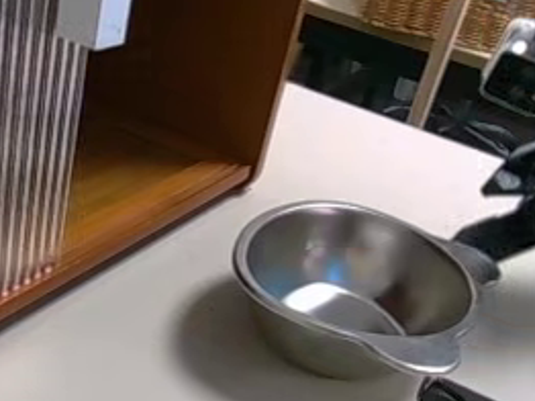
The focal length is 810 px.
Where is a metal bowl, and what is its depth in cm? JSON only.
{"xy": [358, 293], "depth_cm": 43.9}
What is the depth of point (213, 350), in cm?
38.2
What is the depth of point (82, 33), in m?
0.29
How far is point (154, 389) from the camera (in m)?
0.35
